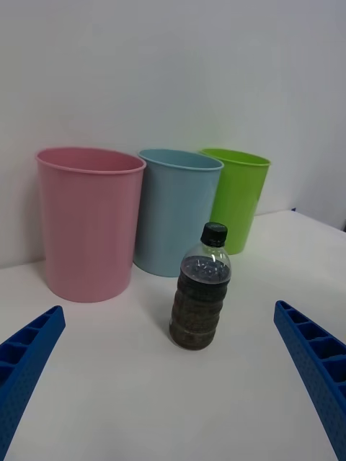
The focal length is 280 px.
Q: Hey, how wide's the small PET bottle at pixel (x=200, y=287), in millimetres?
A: 67 millimetres
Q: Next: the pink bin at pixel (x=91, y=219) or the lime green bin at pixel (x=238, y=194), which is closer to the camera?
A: the pink bin
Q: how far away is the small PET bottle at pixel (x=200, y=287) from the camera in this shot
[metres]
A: 0.356 metres
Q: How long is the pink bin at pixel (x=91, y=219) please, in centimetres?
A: 26.6 centimetres
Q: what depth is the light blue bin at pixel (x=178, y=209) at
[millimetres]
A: 492 millimetres
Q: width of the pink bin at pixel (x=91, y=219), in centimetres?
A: 14.3 centimetres
